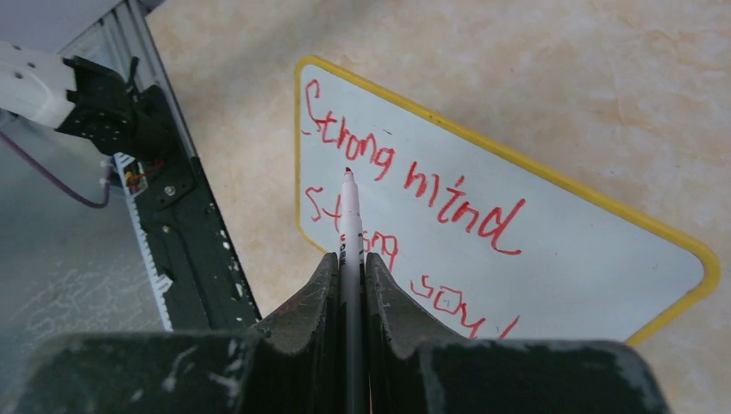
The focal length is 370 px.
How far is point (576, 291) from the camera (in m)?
0.237
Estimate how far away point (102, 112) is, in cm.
41.8
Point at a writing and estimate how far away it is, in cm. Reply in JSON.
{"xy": [447, 302], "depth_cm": 32.3}
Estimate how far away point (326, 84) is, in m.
0.287
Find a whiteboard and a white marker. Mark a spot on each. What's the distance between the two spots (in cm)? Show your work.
Whiteboard: pixel (528, 260), depth ≈ 24.8 cm
White marker: pixel (351, 224), depth ≈ 15.4 cm
Offset across the image ≈ 11.9 cm
Depth offset = 24.8 - 15.4 = 9.4 cm
Total distance = √(offset across the image² + depth offset²) = √(11.9² + 9.4²) = 15.2 cm
